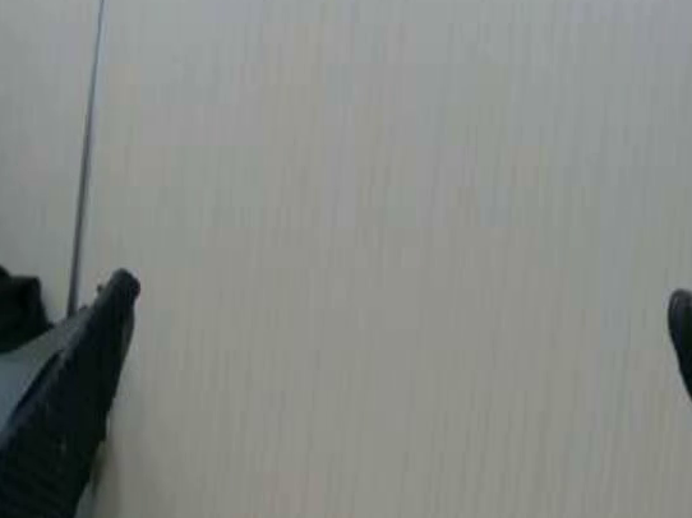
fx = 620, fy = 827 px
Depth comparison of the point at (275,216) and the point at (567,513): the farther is the point at (275,216).
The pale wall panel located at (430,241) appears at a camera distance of 115.3 cm.
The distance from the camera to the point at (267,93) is 125.0 cm.
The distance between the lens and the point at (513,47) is 113.0 cm.
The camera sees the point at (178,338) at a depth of 127.9 cm.
